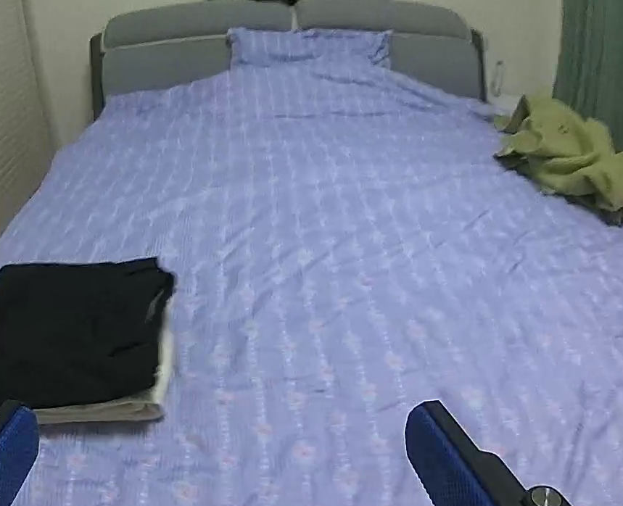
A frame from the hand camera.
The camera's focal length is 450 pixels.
Q: Can you tell how much farther the camera is from point x=553, y=116 than from point x=549, y=243, in m? A rough figure will do.
A: ~0.3 m
Q: depth from camera for point x=238, y=368
Give it in m. A rough figure will do.
A: ~0.6 m
Q: Find the depth of point x=377, y=51. Give it in m. A rough figure will do.
A: ~1.8 m
Q: Point x=377, y=51 and point x=553, y=116: distance, in m? A rough figure will do.
A: ~0.9 m
Q: distance from point x=238, y=368 to point x=579, y=104, in m? A rough figure will do.
A: ~2.4 m
Q: Determine whether point x=579, y=104 is positioned at a distance of less than 0.9 m from the camera.
A: no
Q: how far away is point x=482, y=13 from point x=549, y=243
Give it in m. A rough figure will do.
A: ~1.8 m
